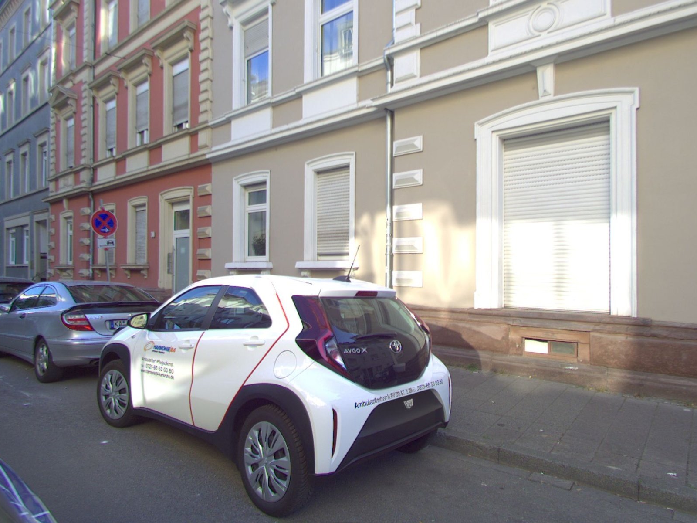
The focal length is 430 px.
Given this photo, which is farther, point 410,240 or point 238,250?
point 238,250

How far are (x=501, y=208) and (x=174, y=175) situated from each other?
9.29 metres

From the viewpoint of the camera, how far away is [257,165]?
9858 mm

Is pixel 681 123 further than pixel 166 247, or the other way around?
pixel 166 247

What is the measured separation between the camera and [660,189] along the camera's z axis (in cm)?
498

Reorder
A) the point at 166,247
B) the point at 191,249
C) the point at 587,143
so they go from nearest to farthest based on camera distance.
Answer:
the point at 587,143
the point at 191,249
the point at 166,247

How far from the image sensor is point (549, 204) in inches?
236

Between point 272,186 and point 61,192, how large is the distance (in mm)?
11987

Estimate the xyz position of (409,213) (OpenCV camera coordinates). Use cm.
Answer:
(99, -75, 700)

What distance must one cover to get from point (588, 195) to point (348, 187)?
415 cm

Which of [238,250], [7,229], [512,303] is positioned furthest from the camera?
[7,229]

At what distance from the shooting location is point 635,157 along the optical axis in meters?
5.12

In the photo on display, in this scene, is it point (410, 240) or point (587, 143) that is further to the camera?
point (410, 240)

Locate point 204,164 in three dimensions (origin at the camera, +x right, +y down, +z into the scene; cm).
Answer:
(-370, -242, 1112)

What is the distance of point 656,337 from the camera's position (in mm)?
4884

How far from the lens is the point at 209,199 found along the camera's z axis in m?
11.0

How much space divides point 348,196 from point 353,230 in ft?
2.34

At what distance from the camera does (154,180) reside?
12.8 meters

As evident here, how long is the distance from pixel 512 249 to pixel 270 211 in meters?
5.25

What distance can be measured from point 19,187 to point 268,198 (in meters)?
17.6

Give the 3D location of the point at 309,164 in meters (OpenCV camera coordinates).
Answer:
(-0.80, -1.91, 8.85)

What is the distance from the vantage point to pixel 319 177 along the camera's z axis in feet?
29.0

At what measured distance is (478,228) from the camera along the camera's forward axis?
20.8ft
